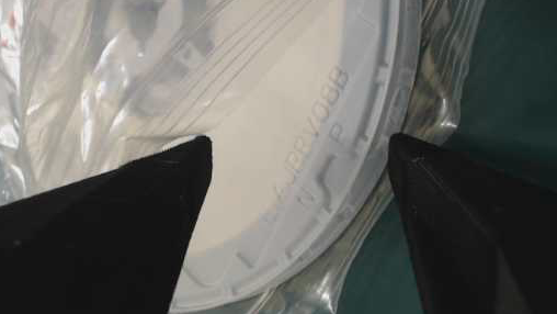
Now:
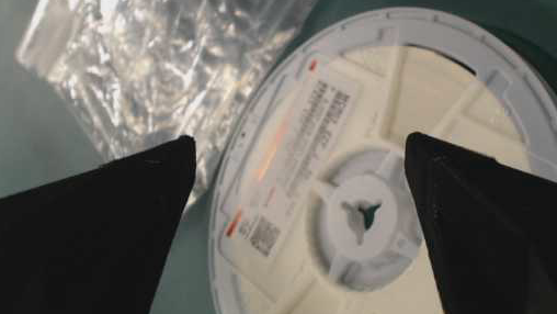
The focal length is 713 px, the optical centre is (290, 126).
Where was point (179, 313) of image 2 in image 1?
out of view
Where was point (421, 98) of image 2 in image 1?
out of view
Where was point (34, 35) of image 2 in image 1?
out of view
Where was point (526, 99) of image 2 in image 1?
out of view
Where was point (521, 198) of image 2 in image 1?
on the gripper
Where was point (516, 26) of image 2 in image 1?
out of view
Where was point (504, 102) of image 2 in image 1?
out of view
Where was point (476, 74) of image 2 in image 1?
out of view
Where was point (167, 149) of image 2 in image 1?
on the gripper
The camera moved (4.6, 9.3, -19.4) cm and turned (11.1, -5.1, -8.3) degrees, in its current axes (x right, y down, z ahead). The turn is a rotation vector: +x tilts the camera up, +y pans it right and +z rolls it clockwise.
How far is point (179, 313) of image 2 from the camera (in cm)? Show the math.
In image 1: out of view, so can't triangulate
Estimated depth ~ 36.8 cm
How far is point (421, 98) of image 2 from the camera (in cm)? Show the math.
In image 1: out of view, so can't triangulate
Estimated depth ~ 29.4 cm
